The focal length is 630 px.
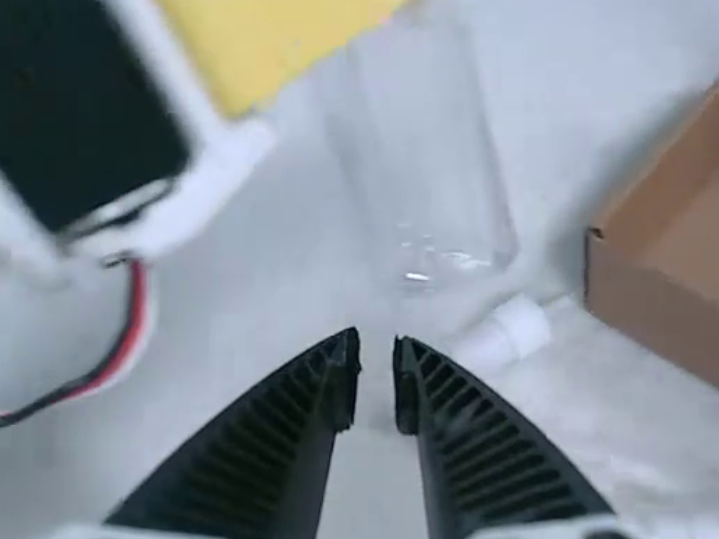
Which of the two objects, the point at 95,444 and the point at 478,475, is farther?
the point at 95,444

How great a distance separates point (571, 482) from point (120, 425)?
0.237 m

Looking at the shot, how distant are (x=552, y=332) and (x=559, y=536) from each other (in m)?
0.188

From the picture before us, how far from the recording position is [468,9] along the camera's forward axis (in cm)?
40.3

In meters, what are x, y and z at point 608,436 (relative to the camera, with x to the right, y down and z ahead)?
(0.091, 0.061, 0.225)

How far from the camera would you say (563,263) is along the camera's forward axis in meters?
0.270

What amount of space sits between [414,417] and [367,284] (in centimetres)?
17.1

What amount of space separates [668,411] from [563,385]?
0.038 meters

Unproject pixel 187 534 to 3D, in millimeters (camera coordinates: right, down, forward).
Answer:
(-22, 34, 83)

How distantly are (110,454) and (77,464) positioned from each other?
15 millimetres

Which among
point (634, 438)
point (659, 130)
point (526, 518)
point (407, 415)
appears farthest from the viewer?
point (659, 130)

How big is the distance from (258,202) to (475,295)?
13.1cm

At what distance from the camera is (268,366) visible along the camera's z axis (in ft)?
0.909

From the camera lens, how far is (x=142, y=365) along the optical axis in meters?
0.295

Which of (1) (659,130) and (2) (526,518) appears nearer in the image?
(2) (526,518)

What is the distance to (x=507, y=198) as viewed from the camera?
0.988 feet

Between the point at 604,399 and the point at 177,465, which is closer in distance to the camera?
the point at 177,465

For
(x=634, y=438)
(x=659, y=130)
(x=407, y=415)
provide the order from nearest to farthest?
(x=407, y=415) < (x=634, y=438) < (x=659, y=130)

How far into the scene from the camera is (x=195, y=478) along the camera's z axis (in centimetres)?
9.3

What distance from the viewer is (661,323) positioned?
8.70 inches

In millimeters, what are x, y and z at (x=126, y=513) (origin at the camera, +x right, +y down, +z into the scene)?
(-30, 32, 85)

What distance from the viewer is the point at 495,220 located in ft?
0.969

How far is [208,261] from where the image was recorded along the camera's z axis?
1.056 ft
